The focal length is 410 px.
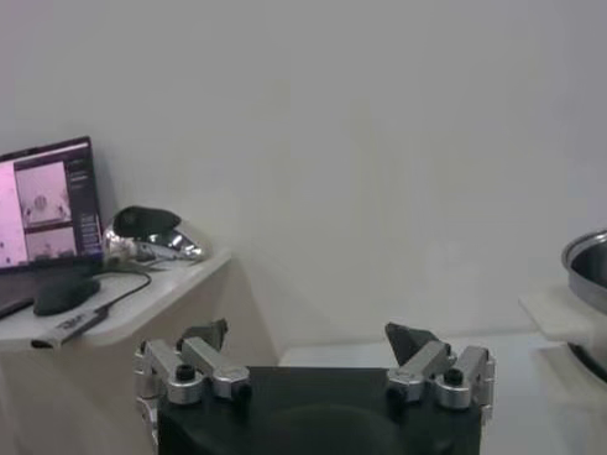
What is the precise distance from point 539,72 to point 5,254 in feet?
3.363

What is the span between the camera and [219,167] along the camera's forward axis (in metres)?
0.737

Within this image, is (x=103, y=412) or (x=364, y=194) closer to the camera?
(x=364, y=194)

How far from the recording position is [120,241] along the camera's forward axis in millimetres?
695

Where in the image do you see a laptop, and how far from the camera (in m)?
(25,210), 0.789 m

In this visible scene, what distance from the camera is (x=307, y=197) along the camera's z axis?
717 millimetres

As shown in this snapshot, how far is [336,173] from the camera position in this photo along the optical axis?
0.700 m

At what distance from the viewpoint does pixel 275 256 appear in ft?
2.462

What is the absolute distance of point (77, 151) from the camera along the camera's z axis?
74.9 cm

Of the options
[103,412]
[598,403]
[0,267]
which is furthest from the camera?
[103,412]

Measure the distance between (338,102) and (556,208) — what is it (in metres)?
0.386

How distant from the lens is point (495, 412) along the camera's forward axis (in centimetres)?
51.3

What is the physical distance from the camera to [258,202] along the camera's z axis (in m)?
0.736

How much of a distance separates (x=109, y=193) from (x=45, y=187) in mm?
121

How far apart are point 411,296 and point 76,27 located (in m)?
0.785

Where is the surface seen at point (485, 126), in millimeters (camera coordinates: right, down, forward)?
(284, -157, 642)

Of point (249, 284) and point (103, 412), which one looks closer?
point (249, 284)

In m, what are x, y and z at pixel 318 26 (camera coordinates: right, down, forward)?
(0.024, -0.325, 0.659)
